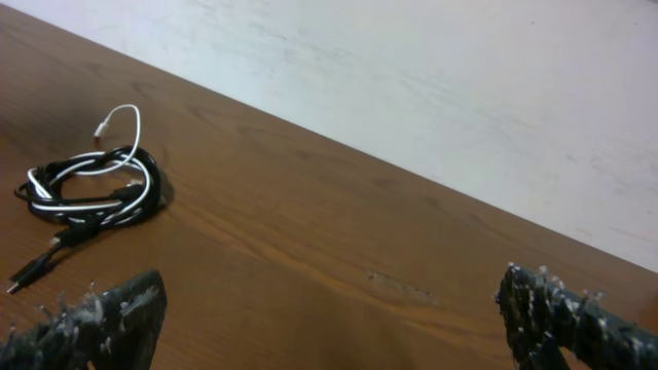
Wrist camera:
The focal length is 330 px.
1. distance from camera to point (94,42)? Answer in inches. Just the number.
25.4
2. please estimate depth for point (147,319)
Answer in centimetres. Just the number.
8.5
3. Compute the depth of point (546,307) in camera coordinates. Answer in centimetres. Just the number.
7.5
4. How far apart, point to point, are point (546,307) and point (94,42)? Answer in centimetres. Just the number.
81.9
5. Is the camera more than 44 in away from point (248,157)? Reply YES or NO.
NO
